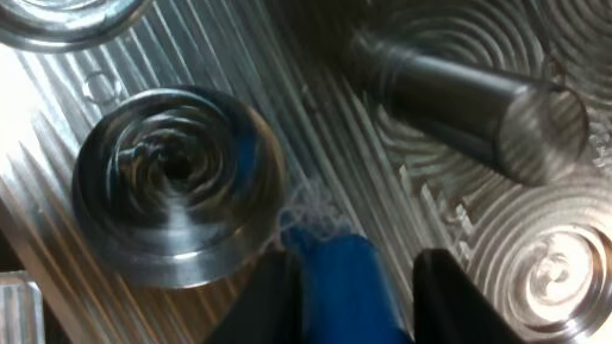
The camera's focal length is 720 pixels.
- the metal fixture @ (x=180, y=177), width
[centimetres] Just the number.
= 4.0
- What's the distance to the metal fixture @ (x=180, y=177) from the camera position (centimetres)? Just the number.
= 14.5
